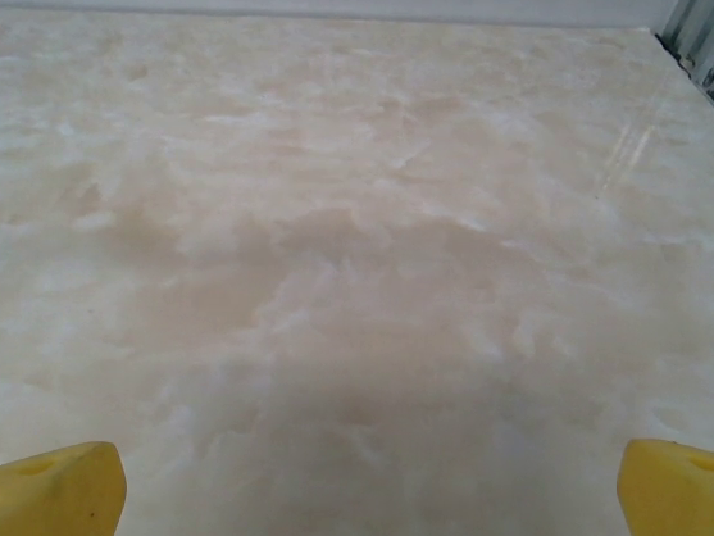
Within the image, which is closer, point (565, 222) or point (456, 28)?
point (565, 222)

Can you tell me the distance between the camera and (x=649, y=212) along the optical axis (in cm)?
24.7

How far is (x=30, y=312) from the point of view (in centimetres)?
20.0

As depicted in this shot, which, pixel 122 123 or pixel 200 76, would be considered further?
pixel 200 76

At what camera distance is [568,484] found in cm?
16.4

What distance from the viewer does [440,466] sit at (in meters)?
0.167

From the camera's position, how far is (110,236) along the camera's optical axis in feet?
0.745

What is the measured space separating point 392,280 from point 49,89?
241 mm

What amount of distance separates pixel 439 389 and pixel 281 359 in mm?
60

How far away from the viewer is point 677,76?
0.345 meters

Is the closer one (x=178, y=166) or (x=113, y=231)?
(x=113, y=231)

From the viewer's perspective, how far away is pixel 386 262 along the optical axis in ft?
0.726

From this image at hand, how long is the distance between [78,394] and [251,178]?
126mm

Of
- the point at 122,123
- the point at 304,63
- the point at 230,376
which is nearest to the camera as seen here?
the point at 230,376

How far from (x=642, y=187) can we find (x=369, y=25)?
22.5cm

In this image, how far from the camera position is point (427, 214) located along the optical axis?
0.239 meters

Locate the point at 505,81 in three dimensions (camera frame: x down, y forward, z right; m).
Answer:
(-0.121, 0.327, 0.097)

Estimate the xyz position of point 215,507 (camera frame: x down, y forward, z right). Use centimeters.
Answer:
(7.5, 15.6, -4.4)

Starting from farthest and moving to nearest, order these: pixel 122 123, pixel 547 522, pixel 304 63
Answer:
pixel 304 63
pixel 122 123
pixel 547 522

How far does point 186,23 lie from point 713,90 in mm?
421

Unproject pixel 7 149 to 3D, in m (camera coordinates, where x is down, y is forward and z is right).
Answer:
(-0.061, 0.264, -0.181)

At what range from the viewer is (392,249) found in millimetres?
226

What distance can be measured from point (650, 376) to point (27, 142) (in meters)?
0.315
